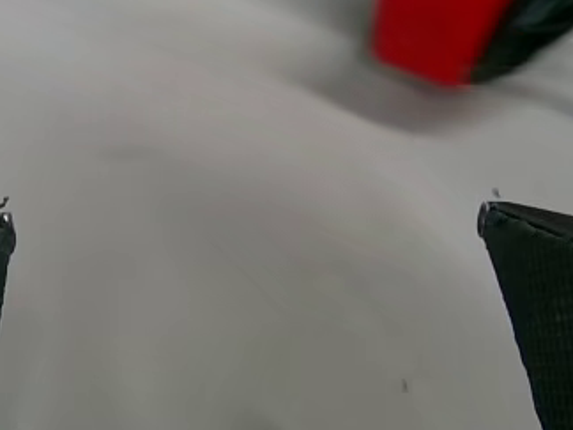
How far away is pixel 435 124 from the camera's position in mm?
239

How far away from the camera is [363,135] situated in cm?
23.3

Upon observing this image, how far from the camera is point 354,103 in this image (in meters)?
0.24

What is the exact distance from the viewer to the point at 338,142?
0.23 meters

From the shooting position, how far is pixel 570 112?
24.7cm

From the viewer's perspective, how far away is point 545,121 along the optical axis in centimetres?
24.4

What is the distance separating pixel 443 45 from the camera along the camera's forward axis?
219 mm

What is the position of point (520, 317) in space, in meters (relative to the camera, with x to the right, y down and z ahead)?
(0.030, 0.013, 0.097)

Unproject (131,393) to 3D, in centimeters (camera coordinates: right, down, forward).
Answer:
(-3.5, 4.1, 15.8)

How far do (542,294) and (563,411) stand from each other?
0.55 inches

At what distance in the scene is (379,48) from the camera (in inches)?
9.14

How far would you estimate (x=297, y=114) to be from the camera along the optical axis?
0.780 ft

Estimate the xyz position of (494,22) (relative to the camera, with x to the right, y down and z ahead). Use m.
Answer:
(0.062, -0.059, 0.219)
